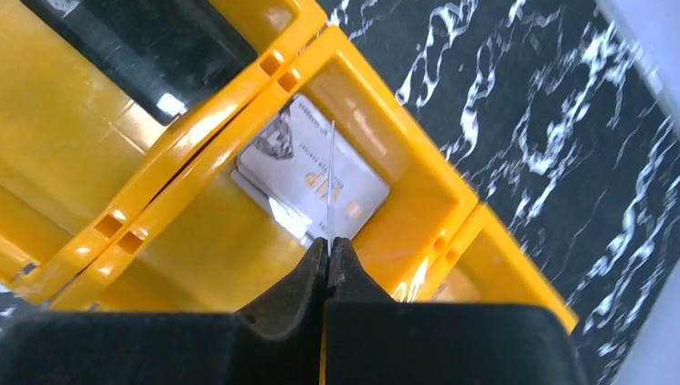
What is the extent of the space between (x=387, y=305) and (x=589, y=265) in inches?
16.20

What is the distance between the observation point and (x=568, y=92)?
336 mm

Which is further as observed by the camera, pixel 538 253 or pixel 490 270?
pixel 538 253

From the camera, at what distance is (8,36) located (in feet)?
0.63

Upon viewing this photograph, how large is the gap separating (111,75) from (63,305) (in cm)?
11.8

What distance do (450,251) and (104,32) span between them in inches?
8.27

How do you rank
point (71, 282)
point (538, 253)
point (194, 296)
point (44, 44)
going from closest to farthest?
1. point (71, 282)
2. point (44, 44)
3. point (194, 296)
4. point (538, 253)

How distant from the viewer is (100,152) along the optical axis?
0.21 metres

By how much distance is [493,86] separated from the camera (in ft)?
1.00

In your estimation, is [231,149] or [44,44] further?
[44,44]

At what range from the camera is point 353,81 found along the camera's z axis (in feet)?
0.59

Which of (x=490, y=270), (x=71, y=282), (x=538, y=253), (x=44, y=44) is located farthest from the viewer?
(x=538, y=253)

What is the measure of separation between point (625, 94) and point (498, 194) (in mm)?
176

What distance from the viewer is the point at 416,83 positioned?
0.28m

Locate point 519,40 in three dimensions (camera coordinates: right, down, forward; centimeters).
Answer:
(14.3, -12.1, 31.1)

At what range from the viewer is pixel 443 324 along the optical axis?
0.03m

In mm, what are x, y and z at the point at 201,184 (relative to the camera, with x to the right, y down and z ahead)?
(-55, -3, 160)

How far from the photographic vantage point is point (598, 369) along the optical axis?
1.270 ft

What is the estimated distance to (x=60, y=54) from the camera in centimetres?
20.0

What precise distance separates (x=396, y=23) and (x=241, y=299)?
20.7 cm

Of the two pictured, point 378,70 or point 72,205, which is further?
point 378,70

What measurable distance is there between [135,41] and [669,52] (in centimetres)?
45.2

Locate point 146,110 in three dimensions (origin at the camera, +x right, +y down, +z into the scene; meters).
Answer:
(-0.103, -0.044, 0.215)
